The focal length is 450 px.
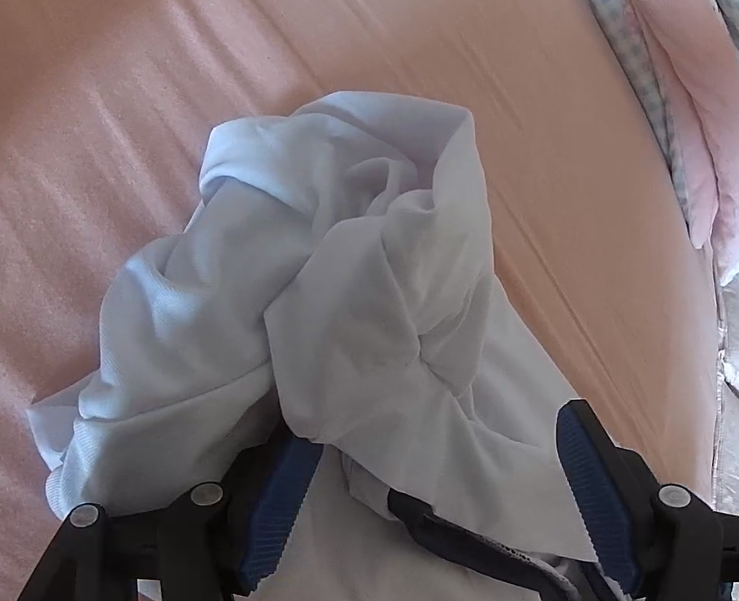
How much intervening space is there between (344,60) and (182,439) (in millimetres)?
168

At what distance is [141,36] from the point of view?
0.122 metres

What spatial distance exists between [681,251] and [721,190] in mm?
147

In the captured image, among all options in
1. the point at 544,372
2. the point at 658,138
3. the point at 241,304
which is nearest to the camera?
the point at 241,304

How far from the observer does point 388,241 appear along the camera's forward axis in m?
0.102

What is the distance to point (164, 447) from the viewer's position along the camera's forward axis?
0.089 metres

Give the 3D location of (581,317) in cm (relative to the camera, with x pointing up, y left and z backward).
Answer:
(-1.3, -14.5, -28.3)

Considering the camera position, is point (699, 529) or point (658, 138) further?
point (658, 138)

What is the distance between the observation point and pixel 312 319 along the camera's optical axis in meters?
0.102

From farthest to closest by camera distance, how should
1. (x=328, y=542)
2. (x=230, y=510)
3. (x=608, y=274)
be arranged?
(x=608, y=274)
(x=328, y=542)
(x=230, y=510)

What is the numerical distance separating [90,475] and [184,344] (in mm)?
39

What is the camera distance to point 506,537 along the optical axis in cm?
16.0

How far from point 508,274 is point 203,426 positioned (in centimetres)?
18.4

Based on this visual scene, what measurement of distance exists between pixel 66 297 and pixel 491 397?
162mm

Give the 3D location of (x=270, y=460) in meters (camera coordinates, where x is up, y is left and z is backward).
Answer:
(-0.034, 0.022, -0.090)

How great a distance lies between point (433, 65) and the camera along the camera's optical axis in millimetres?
227

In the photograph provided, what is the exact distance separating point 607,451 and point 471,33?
0.924 ft

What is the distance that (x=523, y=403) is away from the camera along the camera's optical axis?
19.0 cm

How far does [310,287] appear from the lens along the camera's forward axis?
0.342 ft

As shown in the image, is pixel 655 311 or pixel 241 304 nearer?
pixel 241 304

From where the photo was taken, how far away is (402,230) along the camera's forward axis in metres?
0.101

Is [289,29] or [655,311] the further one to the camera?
[655,311]

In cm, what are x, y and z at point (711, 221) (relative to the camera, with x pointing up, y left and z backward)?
(13.4, -57.3, -58.9)
